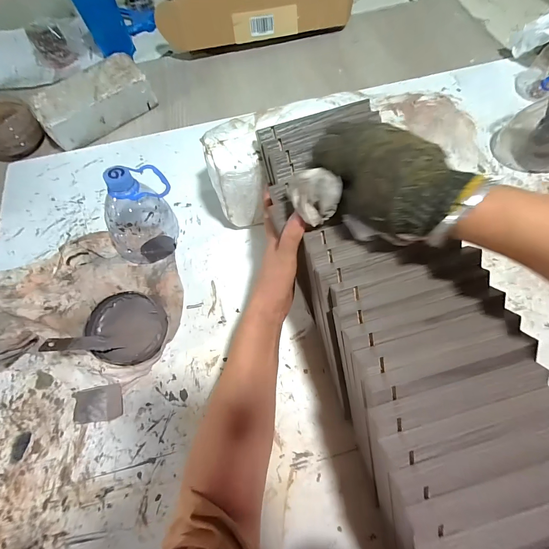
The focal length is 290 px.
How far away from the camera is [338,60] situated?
0.63 meters

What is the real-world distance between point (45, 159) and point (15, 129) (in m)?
0.07

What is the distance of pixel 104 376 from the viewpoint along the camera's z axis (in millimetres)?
370

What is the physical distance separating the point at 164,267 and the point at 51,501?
307 millimetres

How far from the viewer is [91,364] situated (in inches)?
14.71

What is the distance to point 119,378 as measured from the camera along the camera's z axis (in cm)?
36.6

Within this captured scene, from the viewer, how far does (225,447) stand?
0.27 meters

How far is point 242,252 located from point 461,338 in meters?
0.30

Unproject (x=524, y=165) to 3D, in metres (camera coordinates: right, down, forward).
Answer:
(0.433, -0.188, 0.495)

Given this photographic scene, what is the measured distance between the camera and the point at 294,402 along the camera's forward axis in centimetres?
35.8

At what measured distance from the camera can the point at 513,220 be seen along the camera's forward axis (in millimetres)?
191

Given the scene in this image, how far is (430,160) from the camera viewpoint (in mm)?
221

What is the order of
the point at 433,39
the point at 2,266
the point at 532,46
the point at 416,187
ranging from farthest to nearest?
1. the point at 433,39
2. the point at 532,46
3. the point at 2,266
4. the point at 416,187

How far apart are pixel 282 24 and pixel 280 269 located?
632 millimetres

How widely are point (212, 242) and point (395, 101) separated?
0.46m

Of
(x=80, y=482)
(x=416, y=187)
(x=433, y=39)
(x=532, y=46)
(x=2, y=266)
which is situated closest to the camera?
(x=416, y=187)

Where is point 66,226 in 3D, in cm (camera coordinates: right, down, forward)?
(-34.8, -8.0, 47.8)

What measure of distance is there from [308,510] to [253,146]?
16.95 inches

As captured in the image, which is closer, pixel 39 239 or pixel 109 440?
pixel 109 440

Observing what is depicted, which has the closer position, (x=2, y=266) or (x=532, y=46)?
(x=2, y=266)

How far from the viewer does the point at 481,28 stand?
2.182 ft

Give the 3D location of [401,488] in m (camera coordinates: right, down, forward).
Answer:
(0.090, 0.151, 0.202)

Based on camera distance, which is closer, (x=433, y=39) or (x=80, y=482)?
(x=80, y=482)
